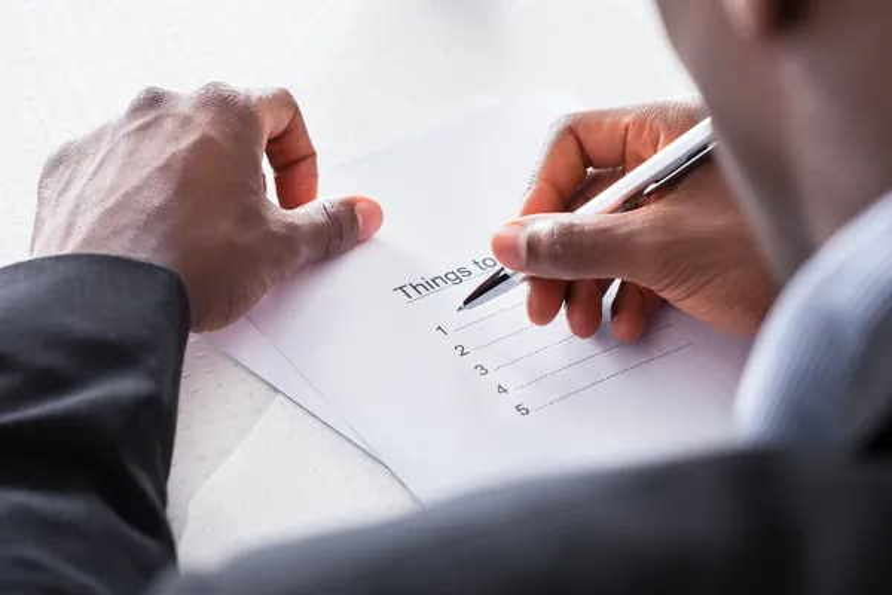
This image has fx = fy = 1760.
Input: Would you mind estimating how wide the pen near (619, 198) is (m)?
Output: 0.010 m
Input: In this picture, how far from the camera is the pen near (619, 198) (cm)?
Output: 65.0 cm
